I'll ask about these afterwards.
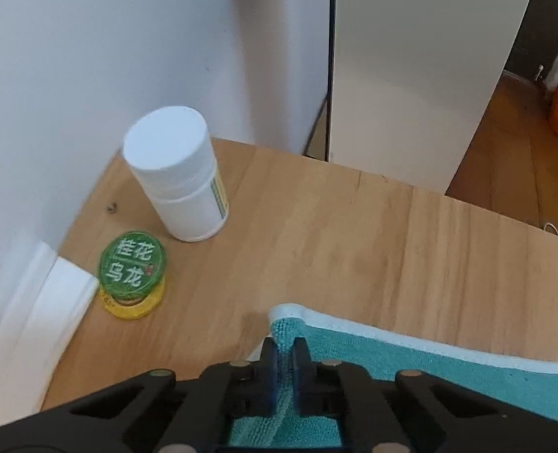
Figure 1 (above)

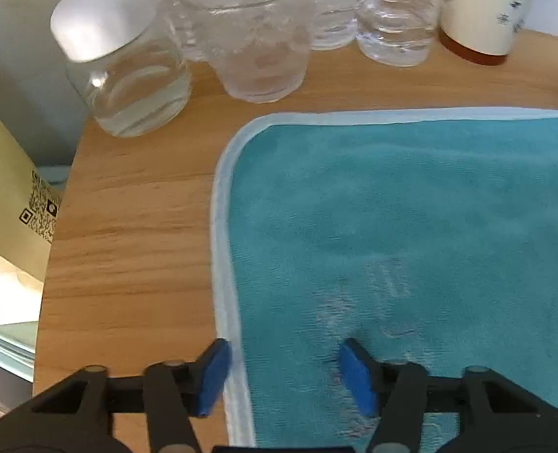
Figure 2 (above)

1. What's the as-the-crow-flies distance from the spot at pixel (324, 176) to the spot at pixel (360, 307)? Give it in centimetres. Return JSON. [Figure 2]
{"estimate_cm": 7.3}
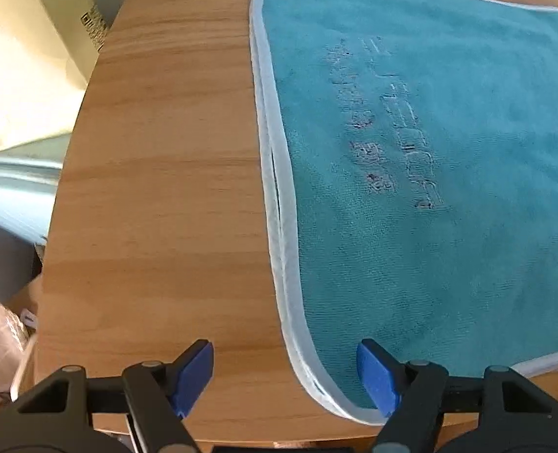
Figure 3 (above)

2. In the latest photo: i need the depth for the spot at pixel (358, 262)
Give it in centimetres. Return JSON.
{"estimate_cm": 17.4}
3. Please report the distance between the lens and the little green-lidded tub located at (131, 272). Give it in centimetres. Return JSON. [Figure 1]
{"estimate_cm": 16.8}
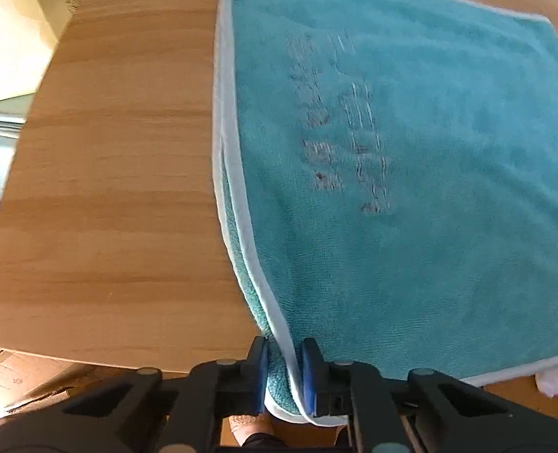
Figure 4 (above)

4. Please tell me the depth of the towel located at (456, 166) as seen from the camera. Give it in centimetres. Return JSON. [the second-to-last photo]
{"estimate_cm": 19.4}
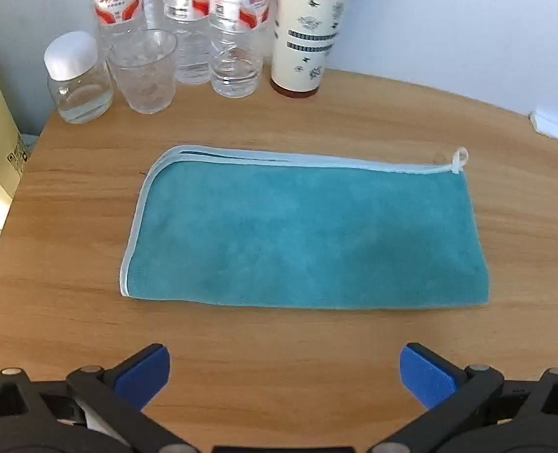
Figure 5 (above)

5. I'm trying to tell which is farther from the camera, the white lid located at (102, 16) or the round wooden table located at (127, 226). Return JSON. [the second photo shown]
{"estimate": "round wooden table"}
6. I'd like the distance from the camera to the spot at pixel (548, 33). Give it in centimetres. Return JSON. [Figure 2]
{"estimate_cm": 25.4}
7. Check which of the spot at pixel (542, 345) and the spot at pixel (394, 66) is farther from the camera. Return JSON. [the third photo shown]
{"estimate": "spot at pixel (394, 66)"}
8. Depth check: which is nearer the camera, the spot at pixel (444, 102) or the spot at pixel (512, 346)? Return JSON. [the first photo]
{"estimate": "spot at pixel (512, 346)"}
